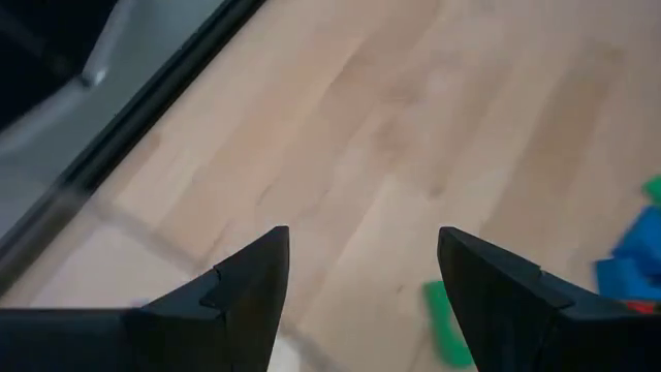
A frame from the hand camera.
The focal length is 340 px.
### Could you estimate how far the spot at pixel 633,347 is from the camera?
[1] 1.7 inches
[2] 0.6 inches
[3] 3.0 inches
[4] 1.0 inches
1

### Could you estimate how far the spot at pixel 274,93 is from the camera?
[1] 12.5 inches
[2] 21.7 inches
1

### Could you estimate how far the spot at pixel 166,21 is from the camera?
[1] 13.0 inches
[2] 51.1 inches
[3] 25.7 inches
1

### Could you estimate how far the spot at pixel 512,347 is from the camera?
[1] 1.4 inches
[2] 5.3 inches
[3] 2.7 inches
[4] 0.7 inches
3

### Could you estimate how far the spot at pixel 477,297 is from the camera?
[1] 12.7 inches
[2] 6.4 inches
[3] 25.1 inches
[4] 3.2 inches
4

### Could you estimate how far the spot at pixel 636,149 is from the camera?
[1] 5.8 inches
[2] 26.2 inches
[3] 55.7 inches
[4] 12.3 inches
4

